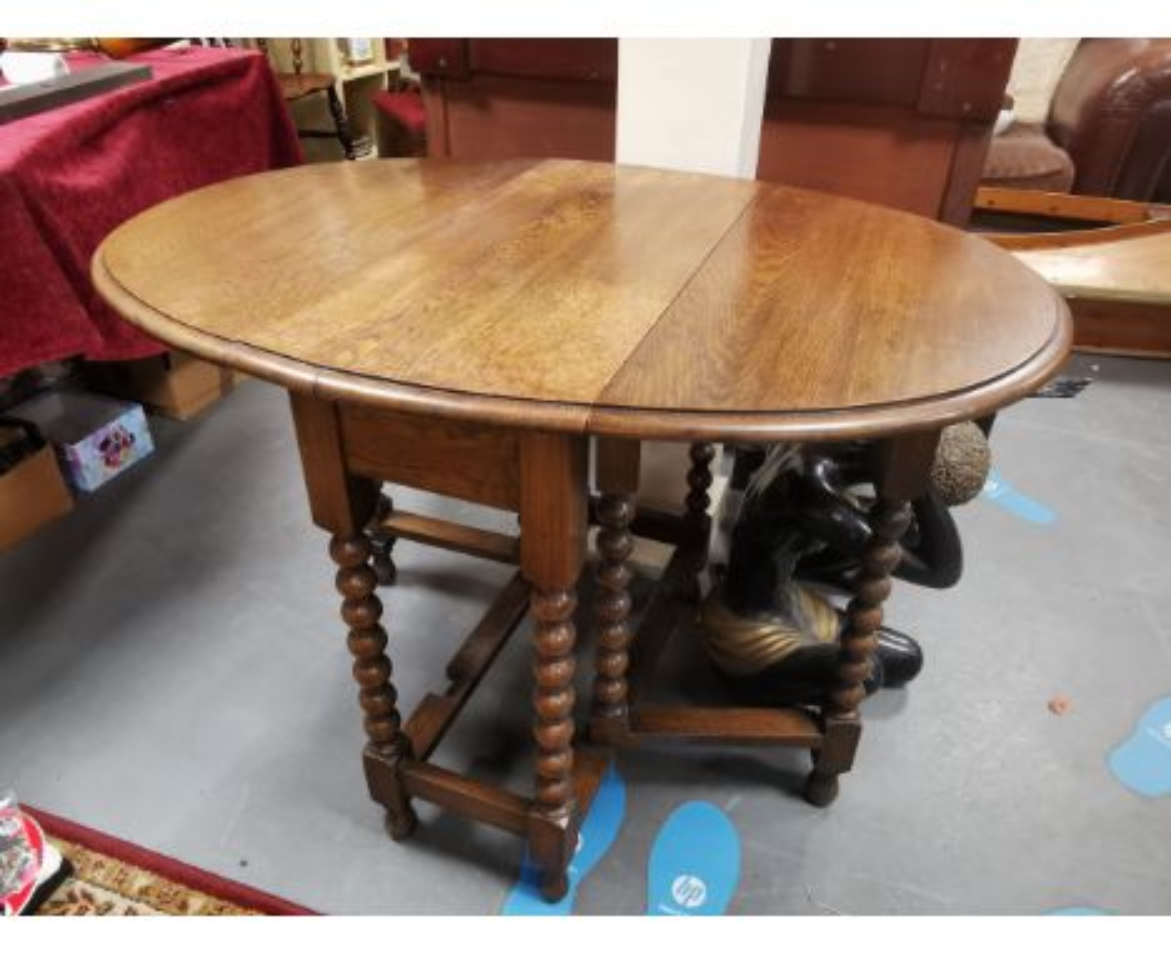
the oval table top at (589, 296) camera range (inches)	59.1
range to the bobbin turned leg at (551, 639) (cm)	151.6
